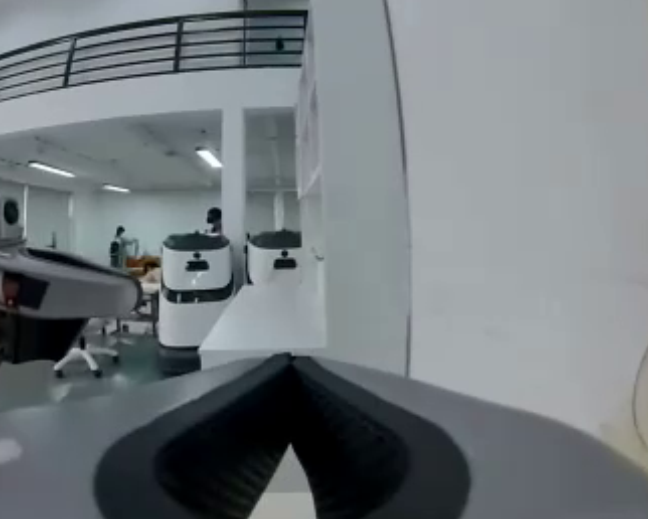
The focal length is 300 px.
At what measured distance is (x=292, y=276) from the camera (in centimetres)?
212.1

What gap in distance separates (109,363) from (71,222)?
4.537 meters

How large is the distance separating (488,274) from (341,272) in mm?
403

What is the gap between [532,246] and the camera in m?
0.403

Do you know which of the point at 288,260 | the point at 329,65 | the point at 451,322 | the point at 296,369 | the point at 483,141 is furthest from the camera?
the point at 288,260

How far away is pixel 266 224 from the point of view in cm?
542.1

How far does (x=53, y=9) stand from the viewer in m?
2.229

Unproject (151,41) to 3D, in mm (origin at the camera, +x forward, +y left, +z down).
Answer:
(2538, 1920, -2415)

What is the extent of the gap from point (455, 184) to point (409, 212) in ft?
0.827

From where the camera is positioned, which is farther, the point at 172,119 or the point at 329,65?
the point at 172,119

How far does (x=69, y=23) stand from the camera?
2.315 meters

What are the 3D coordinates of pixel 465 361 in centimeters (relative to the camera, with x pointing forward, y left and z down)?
(59.5, -28.7, 21.0)

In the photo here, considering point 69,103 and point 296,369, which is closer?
point 296,369

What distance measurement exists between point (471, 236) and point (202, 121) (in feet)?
10.620

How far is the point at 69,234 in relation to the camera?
488.5cm

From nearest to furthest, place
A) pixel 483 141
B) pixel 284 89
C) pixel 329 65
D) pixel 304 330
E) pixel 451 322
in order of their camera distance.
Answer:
pixel 483 141
pixel 451 322
pixel 329 65
pixel 304 330
pixel 284 89

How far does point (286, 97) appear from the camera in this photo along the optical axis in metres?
2.722

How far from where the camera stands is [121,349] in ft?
8.108

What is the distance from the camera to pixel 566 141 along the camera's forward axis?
0.310 meters

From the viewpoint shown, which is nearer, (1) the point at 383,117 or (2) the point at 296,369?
(2) the point at 296,369

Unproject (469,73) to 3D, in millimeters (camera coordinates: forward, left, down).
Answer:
(477, -281, -335)

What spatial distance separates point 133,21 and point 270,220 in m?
3.794

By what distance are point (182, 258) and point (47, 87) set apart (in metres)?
3.010
